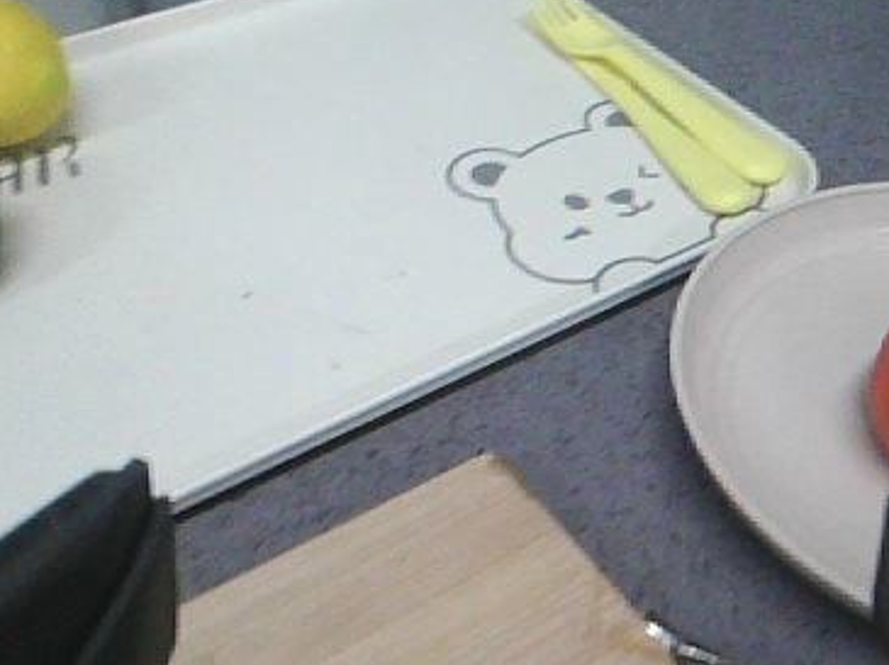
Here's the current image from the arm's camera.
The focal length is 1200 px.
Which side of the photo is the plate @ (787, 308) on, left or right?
Right.
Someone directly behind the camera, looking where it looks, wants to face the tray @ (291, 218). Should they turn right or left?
Left.
